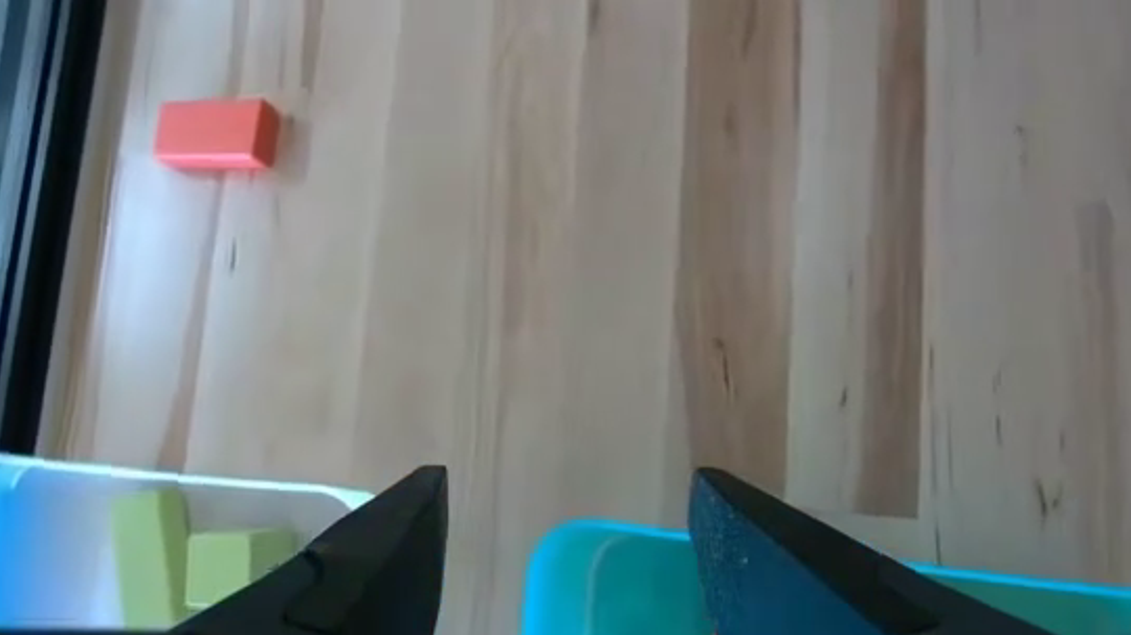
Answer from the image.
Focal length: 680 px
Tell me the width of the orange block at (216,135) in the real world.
3.4 centimeters
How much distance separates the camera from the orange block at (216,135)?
32.6 centimeters
